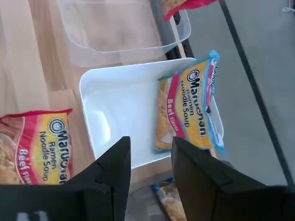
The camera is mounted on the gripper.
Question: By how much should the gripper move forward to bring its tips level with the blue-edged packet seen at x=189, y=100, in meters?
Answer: Approximately 0.179 meters.

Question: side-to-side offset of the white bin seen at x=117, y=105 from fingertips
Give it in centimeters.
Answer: My estimate is 3.7 centimeters left.

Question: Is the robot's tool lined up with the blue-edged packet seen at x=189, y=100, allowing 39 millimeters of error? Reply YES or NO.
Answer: NO

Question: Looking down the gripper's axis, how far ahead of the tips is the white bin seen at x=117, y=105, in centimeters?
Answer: Something like 22.2 centimeters.

